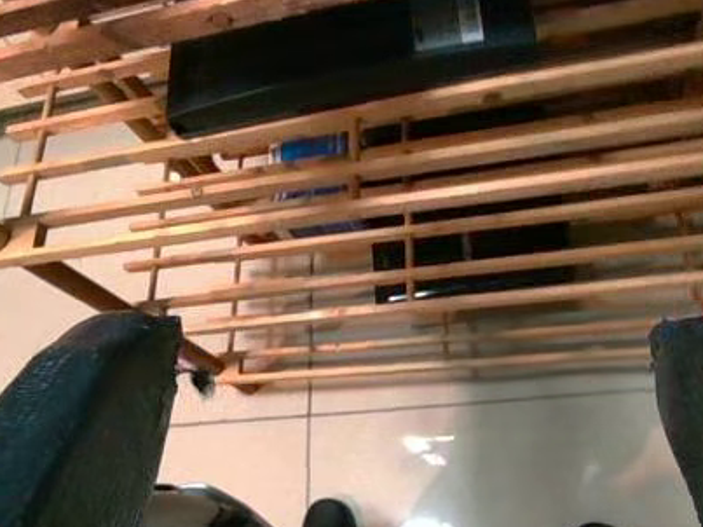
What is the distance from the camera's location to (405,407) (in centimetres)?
81.1

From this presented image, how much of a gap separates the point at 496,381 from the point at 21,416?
76.1cm

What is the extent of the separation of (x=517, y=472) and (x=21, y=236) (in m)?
0.54

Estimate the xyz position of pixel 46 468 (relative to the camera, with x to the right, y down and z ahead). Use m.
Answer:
(-0.027, 0.018, 0.062)

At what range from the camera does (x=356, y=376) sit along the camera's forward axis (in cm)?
82.8

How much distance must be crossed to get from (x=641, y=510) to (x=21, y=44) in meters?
0.68

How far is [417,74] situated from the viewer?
0.44 m

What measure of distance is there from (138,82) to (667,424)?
52.3cm

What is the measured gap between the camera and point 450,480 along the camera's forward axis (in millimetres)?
768

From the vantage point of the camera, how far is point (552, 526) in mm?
720

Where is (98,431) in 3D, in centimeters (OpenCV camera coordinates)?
(-2.5, 1.7, 7.0)

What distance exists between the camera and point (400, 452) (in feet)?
2.61

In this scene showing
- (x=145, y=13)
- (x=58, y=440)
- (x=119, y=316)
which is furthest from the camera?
(x=145, y=13)

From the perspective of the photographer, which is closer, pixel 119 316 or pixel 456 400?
pixel 119 316

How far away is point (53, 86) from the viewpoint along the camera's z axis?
561mm

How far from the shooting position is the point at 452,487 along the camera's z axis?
76.5 centimetres

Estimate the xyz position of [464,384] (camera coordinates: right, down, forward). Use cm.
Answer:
(13.0, 14.0, 80.1)

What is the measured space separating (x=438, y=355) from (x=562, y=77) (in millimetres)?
456

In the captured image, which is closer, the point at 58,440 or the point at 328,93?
the point at 58,440

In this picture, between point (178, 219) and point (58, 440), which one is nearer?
point (58, 440)

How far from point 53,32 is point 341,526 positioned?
0.59 metres

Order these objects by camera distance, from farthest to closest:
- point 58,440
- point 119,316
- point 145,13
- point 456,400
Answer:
point 456,400, point 145,13, point 119,316, point 58,440

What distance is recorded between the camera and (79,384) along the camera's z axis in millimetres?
71
